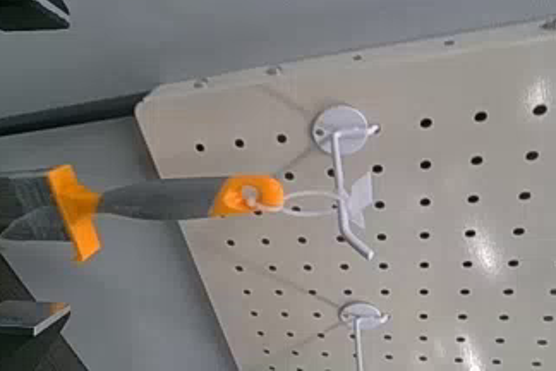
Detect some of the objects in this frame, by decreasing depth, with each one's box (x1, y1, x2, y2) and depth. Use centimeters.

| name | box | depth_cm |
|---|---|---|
| white metal hook | [340, 302, 390, 371] | 31.0 |
| white metal hook | [331, 125, 379, 259] | 16.1 |

